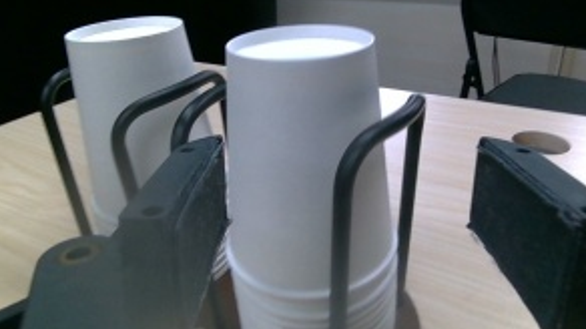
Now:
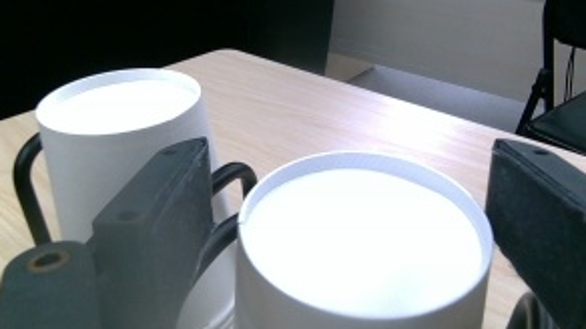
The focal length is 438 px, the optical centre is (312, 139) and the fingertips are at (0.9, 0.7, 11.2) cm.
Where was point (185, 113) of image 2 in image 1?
[173, 30]
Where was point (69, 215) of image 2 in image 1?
[92, 126]
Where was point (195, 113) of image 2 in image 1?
[179, 32]
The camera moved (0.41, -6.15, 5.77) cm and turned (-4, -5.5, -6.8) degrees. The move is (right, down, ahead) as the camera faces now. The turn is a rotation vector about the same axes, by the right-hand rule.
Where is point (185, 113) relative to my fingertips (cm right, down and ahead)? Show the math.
In image 1: (173, 30)
Lens distortion: small
Corrected for the turn = (173, 30) rotated by (4, 5.5, 6.8) degrees = (231, -13)
Parallax in y = -13 - 113 = -126 px
Pixels from centre = -13 - 139 = -152 px
Depth = (focal length × move down - pixels from centre × move ahead) / parallax = (438 × (-6.15) - (-152) × 5.77) / (-126) = (-2693.7 - (-877.04)) / (-126) = -1816.66 / (-126) = 14.4 cm
Right of the camera = (x - centre x) × depth / focal length = (185 - 312) × 14.4 / 438 = -4.2 cm
Down from the camera = (y - centre y) × depth / focal length = (113 - 139) × 14.4 / 438 = -0.9 cm
From the fingertips = (right, down, depth) - fingertips = (-4.2, -0.9, 14.4) - (0.9, 0.7, 11.2) = (-5.1, -1.6, 3.2) cm
Between the fingers? no
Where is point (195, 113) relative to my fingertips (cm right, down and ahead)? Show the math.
In image 1: (179, 32)
Lens distortion: small
Corrected for the turn = (179, 32) rotated by (4, 5.5, 6.8) degrees = (237, -11)
Parallax in y = -11 - 113 = -124 px
Pixels from centre = -11 - 139 = -150 px
Depth = (focal length × move down - pixels from centre × move ahead) / parallax = (438 × (-6.15) - (-150) × 5.77) / (-124) = (-2693.7 - (-865.5)) / (-124) = -1828.2 / (-124) = 14.7 cm
Right of the camera = (x - centre x) × depth / focal length = (195 - 312) × 14.7 / 438 = -3.9 cm
Down from the camera = (y - centre y) × depth / focal length = (113 - 139) × 14.7 / 438 = -0.9 cm
From the fingertips = (right, down, depth) - fingertips = (-3.9, -0.9, 14.7) - (0.9, 0.7, 11.2) = (-4.8, -1.6, 3.5) cm
Between the fingers? no
